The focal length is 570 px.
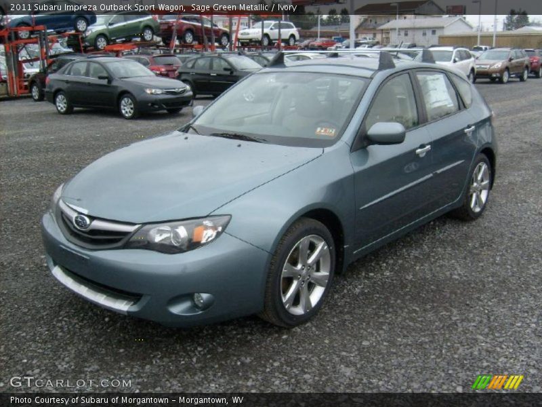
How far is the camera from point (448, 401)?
291 cm

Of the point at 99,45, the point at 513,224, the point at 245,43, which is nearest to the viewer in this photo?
the point at 513,224

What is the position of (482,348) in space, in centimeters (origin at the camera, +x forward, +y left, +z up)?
(338, -125, -86)

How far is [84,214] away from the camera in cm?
332

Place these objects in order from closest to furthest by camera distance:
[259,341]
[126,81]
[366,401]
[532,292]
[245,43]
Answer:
[366,401] → [259,341] → [532,292] → [126,81] → [245,43]

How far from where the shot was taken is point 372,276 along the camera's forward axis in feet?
14.5

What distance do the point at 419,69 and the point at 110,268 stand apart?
10.4ft

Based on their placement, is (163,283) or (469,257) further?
(469,257)

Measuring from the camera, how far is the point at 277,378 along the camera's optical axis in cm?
308

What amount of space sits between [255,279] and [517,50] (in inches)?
1185

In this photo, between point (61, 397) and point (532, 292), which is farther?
point (532, 292)

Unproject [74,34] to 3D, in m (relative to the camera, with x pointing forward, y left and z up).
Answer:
(26.97, 9.25, 7.94)

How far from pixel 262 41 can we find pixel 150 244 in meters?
36.3

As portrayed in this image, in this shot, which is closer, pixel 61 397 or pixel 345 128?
pixel 61 397

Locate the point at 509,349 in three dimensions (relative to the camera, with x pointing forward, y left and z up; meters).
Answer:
(3.37, -1.40, -0.86)

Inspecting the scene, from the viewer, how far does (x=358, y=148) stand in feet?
13.1

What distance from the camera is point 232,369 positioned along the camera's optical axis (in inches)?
124

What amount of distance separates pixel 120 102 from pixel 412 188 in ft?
38.4

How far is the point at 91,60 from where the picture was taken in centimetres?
1555

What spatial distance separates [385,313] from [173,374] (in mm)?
1484

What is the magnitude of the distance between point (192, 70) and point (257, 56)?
3525 mm

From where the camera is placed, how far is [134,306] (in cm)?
310

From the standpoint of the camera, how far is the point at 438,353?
332 centimetres
